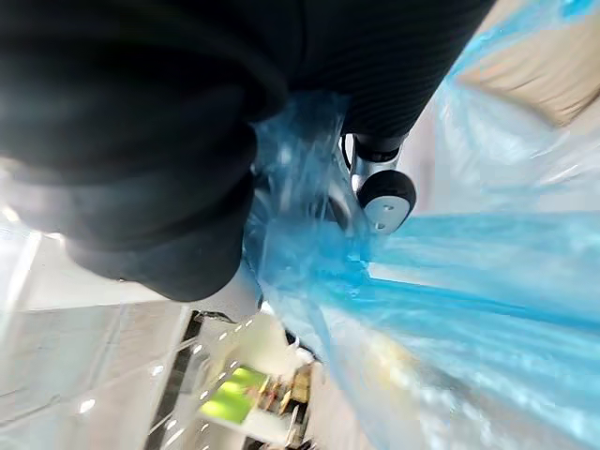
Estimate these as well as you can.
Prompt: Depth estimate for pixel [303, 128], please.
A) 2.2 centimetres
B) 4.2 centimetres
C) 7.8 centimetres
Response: C

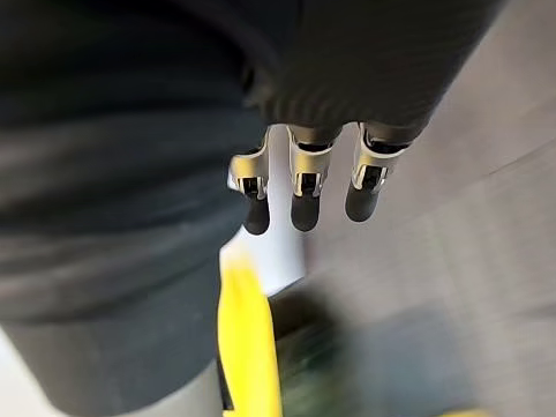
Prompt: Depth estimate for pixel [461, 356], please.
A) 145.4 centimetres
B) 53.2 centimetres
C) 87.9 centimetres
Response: B

